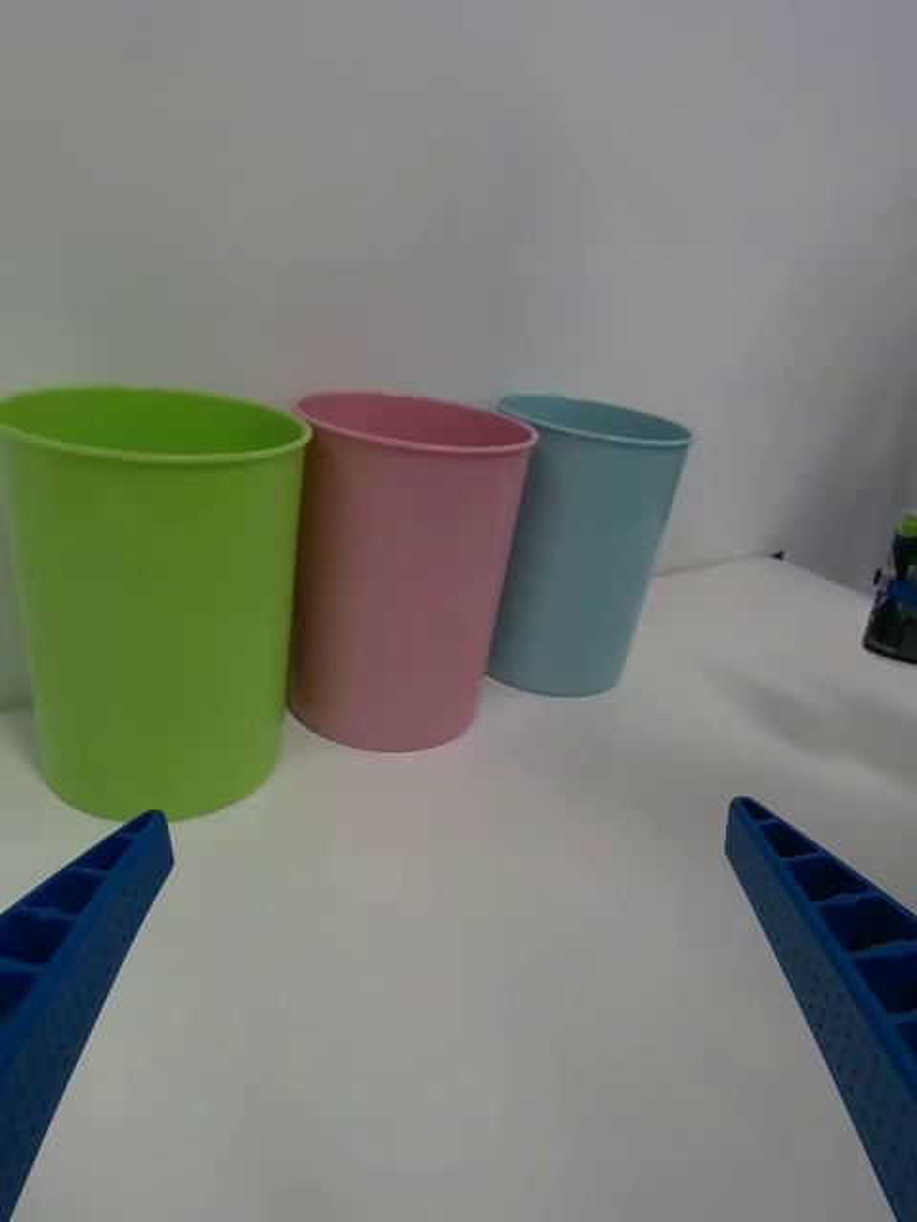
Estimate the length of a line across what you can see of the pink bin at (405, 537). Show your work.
Real size ≈ 26.8 cm
Edge pixels: (408, 748), (418, 397)
Size in the image = √((418 − 408)² + (748 − 397)²) = 351 px
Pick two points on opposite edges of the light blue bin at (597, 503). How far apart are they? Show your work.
Real size ≈ 26.6 cm
Edge pixels: (568, 696), (597, 403)
Size in the image = √((597 − 568)² + (696 − 403)²) = 294 px
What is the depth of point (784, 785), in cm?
55.8
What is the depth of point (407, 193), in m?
0.55
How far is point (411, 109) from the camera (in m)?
0.52
